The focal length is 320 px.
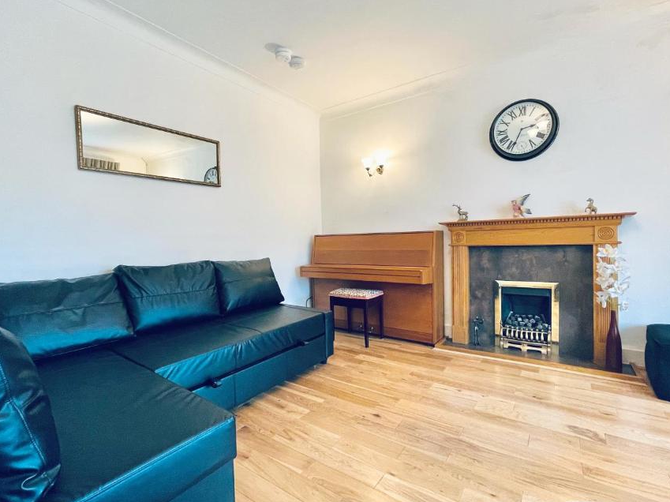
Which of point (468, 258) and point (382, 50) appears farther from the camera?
point (468, 258)

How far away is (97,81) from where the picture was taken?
2.21 meters

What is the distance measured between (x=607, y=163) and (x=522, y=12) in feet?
4.57

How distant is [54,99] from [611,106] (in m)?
4.14

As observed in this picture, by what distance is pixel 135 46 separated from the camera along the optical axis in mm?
2409

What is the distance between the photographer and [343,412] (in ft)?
6.57

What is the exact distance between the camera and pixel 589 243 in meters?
2.69

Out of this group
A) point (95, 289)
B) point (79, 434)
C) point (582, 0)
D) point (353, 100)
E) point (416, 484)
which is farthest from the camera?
point (353, 100)

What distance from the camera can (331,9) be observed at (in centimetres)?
229

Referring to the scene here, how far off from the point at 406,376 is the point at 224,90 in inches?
121

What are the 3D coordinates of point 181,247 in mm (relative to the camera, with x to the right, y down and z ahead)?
(-1351, -29, 2747)

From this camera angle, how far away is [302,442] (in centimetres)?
171

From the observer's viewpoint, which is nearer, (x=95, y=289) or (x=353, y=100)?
(x=95, y=289)

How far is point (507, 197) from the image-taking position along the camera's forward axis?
10.2 ft

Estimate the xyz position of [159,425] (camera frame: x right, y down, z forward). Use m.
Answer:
(-0.62, 0.61, 1.09)

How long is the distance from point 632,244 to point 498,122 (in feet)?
5.00

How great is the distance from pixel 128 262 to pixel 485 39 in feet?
11.2

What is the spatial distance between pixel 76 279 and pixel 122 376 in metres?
0.84

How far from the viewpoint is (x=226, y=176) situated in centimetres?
310

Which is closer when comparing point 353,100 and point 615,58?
point 615,58

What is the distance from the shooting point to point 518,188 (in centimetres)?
306

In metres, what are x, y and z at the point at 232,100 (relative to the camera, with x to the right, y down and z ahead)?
(-1.03, -1.50, 3.14)

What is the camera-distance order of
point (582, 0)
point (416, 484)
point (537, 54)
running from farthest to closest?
point (537, 54), point (582, 0), point (416, 484)
